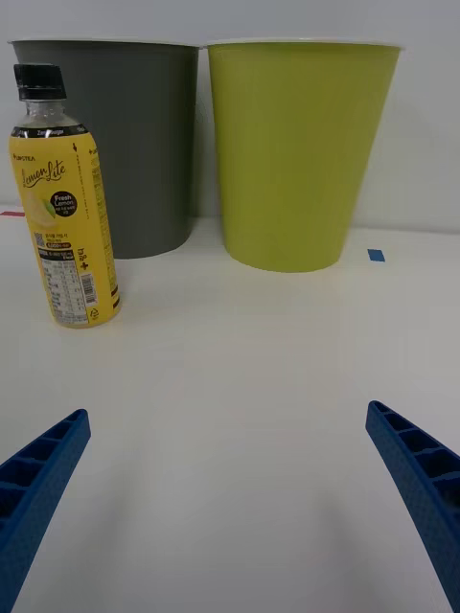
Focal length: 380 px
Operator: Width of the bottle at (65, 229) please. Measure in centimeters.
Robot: About 6.3 centimeters across.
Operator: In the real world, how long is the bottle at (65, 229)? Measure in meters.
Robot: Roughly 0.206 meters.
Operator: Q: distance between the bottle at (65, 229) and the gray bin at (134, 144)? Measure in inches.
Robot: Somewhere around 6.2 inches.
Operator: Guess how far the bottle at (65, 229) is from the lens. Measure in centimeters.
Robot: Estimated at 29.3 centimeters.
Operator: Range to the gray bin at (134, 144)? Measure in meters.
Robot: About 0.398 meters from the camera.
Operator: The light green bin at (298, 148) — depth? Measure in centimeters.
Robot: That's 37.1 centimeters.
